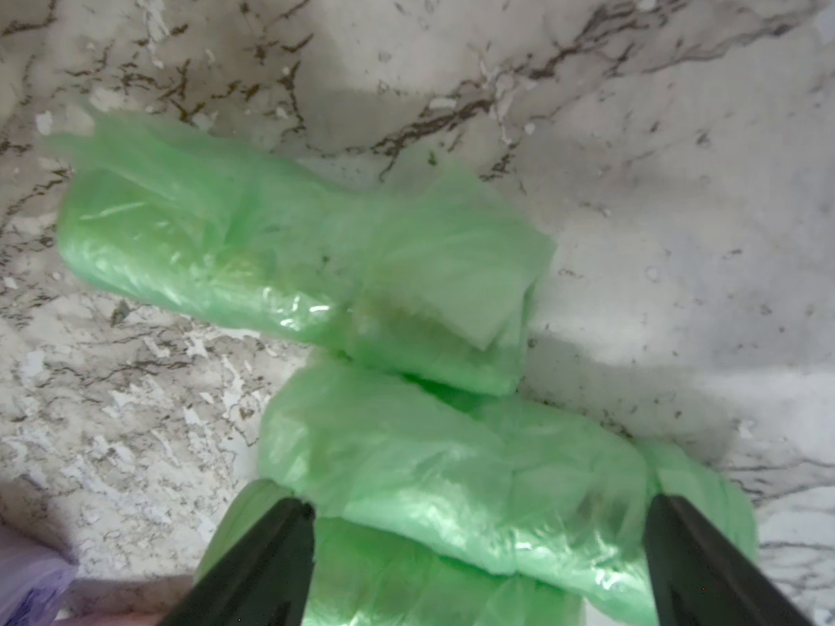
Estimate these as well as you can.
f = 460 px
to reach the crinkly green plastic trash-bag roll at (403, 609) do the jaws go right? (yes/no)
No
